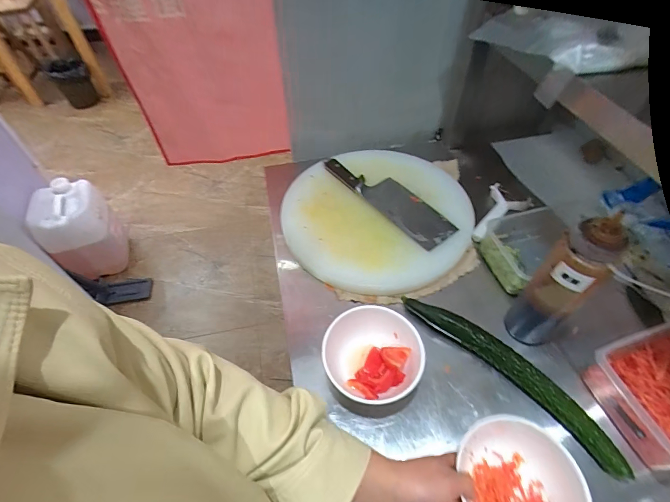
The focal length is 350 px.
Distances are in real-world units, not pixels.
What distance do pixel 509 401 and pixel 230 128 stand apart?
3.106ft

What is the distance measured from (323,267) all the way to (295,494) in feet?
1.22

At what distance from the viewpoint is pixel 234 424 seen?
30.8cm

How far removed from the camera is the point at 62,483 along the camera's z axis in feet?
0.52

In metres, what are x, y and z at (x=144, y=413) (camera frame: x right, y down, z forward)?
(-0.110, 0.094, 0.205)

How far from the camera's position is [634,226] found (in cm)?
67.8

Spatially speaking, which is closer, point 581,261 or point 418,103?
point 581,261

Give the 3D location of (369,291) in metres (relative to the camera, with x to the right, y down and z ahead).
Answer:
(0.058, 0.069, 0.609)

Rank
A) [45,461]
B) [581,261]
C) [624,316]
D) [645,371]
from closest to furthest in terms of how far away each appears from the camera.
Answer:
[45,461] → [581,261] → [645,371] → [624,316]

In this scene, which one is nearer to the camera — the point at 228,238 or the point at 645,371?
the point at 645,371

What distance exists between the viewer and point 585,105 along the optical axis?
1.864 feet

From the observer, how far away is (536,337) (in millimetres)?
543

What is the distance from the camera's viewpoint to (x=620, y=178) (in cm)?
79.0

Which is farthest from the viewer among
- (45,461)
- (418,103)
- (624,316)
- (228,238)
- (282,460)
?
(228,238)

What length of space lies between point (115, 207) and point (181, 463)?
6.995ft

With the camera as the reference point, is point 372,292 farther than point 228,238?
No

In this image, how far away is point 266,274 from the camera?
164.7cm

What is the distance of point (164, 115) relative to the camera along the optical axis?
846mm

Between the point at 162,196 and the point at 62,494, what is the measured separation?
2.11m

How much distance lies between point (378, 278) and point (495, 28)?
1.628ft

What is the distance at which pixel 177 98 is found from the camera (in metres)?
0.83

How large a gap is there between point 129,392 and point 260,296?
140.0cm

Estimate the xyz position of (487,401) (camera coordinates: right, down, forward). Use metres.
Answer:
(0.219, 0.216, 0.510)
